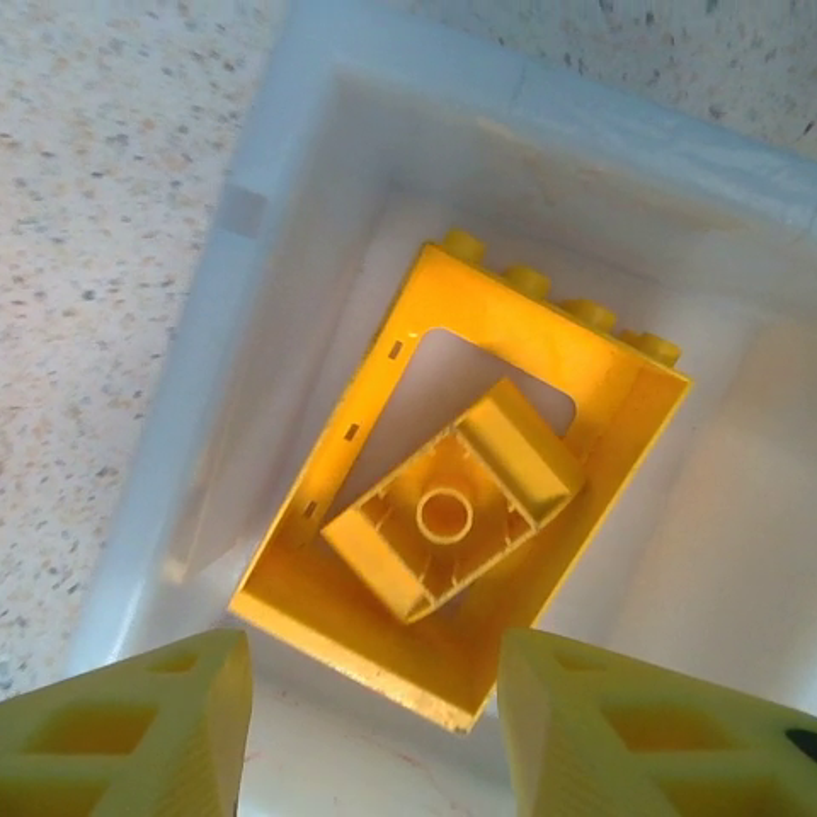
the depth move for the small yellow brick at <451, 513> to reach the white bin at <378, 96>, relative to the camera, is closer
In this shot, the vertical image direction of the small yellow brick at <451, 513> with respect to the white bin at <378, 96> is down.
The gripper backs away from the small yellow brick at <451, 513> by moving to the left.
